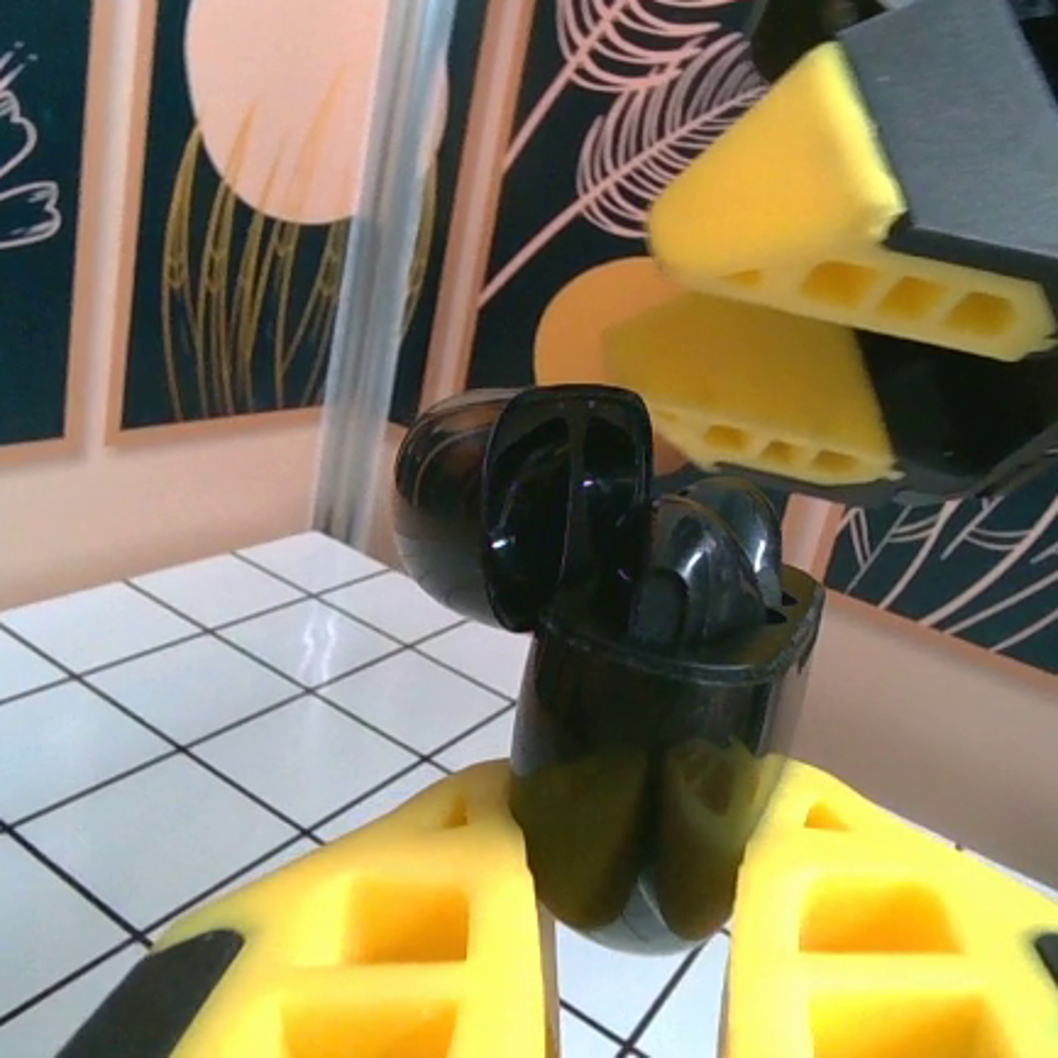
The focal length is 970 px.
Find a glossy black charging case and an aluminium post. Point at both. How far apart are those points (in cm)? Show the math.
Glossy black charging case: at (651, 741), depth ≈ 6.9 cm
Aluminium post: at (382, 228), depth ≈ 84.8 cm
Offset in the image plane ≈ 31.2 cm
Depth offset = 84.8 - 6.9 = 77.9 cm
Total distance = √(offset in the image plane² + depth offset²) = √(31.2² + 77.9²) = 83.9 cm
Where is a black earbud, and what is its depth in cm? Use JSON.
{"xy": [712, 570], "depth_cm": 7.4}
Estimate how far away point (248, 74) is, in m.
0.699
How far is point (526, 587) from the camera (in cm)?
7.6
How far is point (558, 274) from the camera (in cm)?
80.0
